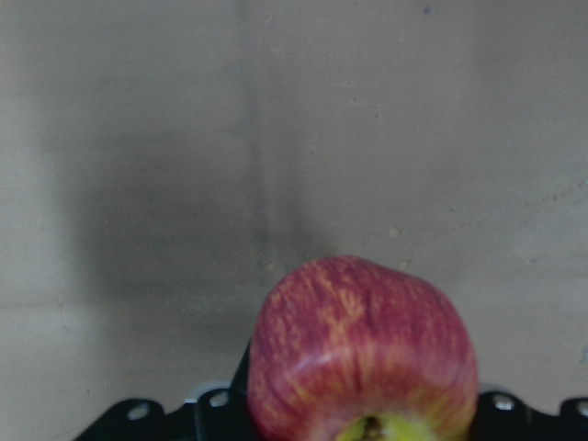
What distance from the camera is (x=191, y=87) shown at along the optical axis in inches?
5.95

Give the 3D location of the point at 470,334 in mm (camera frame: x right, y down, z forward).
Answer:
(71, 46, 174)

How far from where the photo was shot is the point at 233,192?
6.31 inches

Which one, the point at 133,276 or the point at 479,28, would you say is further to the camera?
the point at 133,276

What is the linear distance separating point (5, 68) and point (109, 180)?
0.05 m

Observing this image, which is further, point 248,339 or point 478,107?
point 248,339

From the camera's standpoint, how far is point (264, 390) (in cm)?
10.1

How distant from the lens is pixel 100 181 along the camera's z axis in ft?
0.52

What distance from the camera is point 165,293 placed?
0.560 feet

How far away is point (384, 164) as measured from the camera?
0.16 metres

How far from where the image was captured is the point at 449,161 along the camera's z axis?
0.514ft

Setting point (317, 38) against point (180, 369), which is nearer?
point (317, 38)

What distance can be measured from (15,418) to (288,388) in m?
0.16

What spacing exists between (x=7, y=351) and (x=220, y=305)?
9.3 centimetres

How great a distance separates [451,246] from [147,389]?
0.14m

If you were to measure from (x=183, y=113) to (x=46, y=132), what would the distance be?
51 millimetres

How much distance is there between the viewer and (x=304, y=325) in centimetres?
10.3

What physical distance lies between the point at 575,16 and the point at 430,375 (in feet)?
0.43

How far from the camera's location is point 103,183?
0.16 metres

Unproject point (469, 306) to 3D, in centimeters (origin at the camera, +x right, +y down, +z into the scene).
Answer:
(6.9, 3.4, 17.1)

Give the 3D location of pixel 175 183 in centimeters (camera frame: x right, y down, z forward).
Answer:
(-4.6, -1.5, 16.0)
